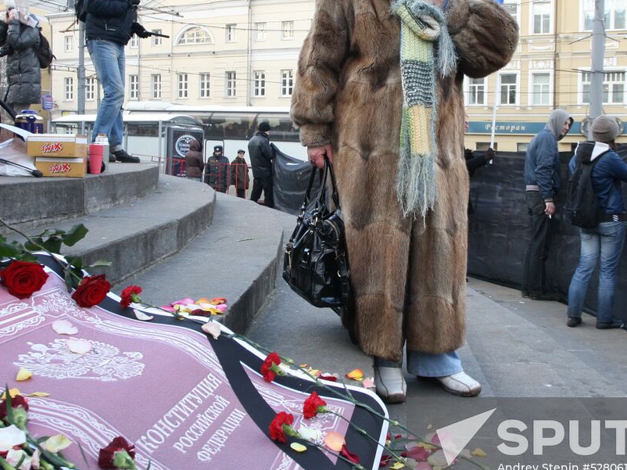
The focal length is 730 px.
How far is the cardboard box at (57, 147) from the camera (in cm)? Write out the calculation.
Endpoints: (25, 144), (87, 145)
True span ≈ 34.2 cm
Apparent span = sqrt((87 - 25)^2 + (145 - 144)^2) = 62 px
Distance from the camera = focal length * true span / apparent span = 730 * 34.2 / 62 = 402.7 cm
